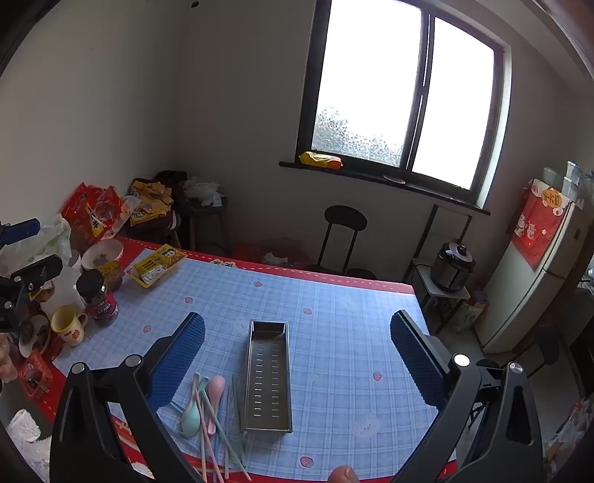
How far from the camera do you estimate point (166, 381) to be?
0.221 feet

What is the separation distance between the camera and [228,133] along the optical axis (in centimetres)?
121.4

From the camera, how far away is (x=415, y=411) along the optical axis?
0.380 metres

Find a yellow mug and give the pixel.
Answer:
[69,325]

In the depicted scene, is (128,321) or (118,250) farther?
(118,250)

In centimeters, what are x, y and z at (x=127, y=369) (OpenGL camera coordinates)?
(-6.1, -4.4, -5.7)

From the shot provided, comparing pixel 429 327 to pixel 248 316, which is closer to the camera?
pixel 248 316

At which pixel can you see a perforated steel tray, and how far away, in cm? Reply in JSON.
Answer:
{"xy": [269, 377], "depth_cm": 45.4}

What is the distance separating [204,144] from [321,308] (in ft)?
3.963

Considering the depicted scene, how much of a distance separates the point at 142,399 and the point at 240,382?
470 mm

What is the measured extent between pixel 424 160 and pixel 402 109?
381 millimetres

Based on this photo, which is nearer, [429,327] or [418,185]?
[418,185]

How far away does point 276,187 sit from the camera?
4.489 ft

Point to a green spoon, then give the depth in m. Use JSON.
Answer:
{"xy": [191, 420], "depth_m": 0.316}

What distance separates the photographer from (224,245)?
1.583 m

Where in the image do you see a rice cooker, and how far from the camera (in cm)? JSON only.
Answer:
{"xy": [455, 266], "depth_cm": 111.8}

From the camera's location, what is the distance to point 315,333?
1.895 feet

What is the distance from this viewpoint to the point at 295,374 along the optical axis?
0.469 metres

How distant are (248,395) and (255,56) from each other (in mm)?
1512

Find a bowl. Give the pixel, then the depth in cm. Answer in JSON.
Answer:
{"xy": [102, 255], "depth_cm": 65.8}

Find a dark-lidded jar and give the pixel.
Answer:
(98, 294)

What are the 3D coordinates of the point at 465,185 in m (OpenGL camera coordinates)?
(1.293, 0.467, -1.342)

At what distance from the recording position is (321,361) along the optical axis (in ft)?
1.659
